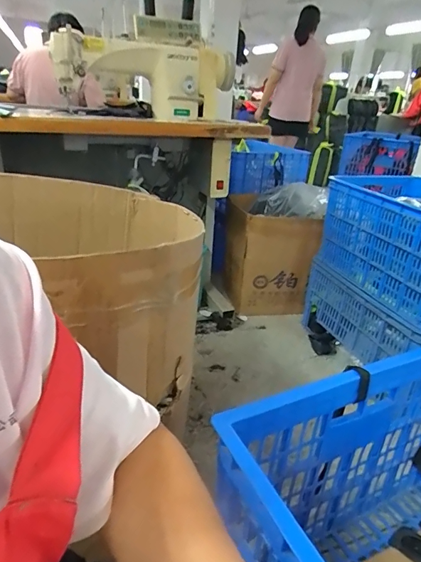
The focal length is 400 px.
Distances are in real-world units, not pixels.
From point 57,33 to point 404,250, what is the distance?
1156 mm

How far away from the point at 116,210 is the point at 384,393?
70.8 cm

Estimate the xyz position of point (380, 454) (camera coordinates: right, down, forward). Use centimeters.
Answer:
(34.8, 35.4, 81.9)

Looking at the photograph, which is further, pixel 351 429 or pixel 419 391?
pixel 419 391

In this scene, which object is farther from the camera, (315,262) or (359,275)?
(315,262)

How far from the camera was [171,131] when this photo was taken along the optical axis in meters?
1.24

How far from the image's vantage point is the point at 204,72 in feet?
4.18

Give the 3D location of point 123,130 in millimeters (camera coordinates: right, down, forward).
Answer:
(-272, -469, 1249)

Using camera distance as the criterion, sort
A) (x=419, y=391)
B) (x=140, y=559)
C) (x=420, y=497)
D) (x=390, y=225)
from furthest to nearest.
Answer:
1. (x=390, y=225)
2. (x=420, y=497)
3. (x=419, y=391)
4. (x=140, y=559)

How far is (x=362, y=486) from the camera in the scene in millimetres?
829

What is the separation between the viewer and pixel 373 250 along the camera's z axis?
3.976ft

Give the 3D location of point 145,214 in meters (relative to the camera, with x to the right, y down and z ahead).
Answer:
(-0.155, -0.158, 0.954)

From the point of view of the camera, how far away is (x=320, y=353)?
1.44m

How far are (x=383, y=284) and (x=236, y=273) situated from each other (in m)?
0.61

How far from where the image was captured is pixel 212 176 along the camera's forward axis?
1345 mm

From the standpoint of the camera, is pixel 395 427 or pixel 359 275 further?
pixel 359 275

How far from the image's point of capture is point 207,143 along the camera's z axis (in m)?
1.37

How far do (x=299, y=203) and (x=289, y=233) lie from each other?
14.5cm

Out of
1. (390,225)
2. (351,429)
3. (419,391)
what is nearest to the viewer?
(351,429)

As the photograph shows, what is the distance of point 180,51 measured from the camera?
1.29 m

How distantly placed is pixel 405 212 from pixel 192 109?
73.9cm

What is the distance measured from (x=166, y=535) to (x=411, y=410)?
0.72m

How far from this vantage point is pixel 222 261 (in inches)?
75.15
